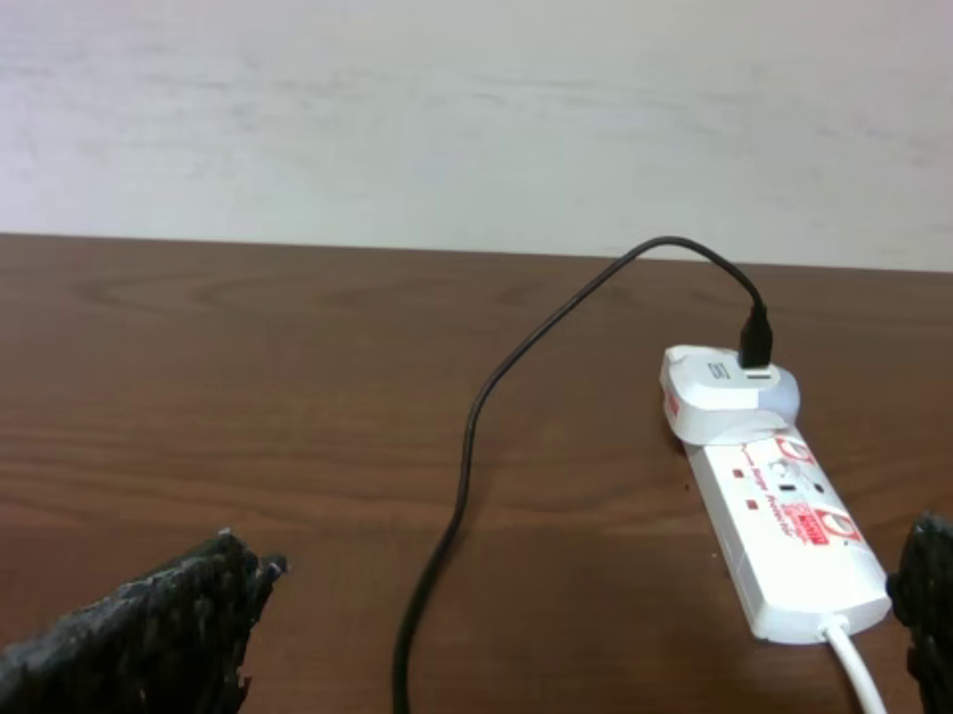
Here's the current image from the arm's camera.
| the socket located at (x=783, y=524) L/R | right |
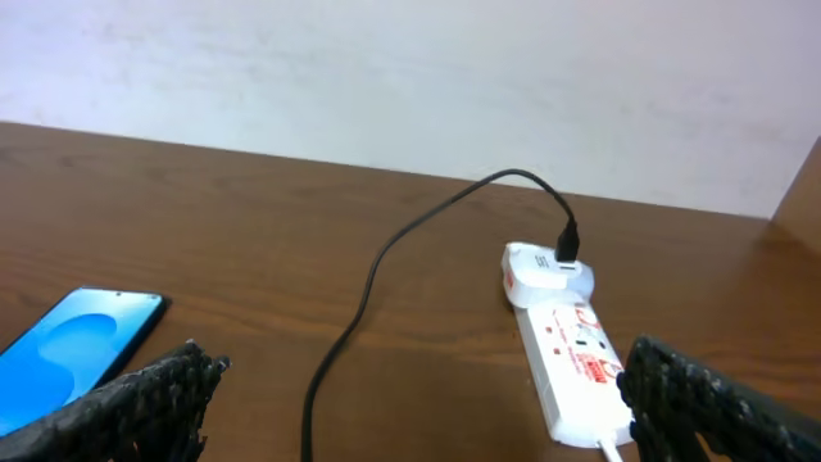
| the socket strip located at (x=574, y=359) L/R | right |
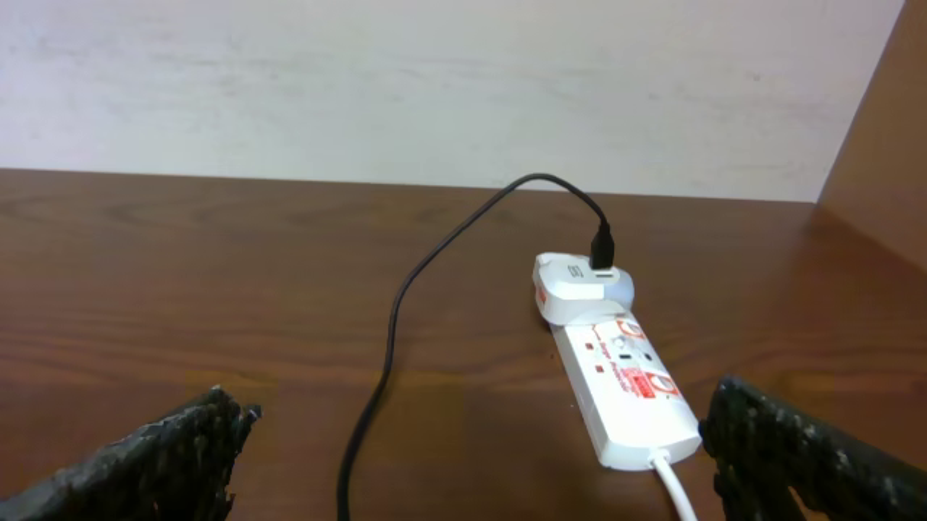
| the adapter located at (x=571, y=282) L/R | right |
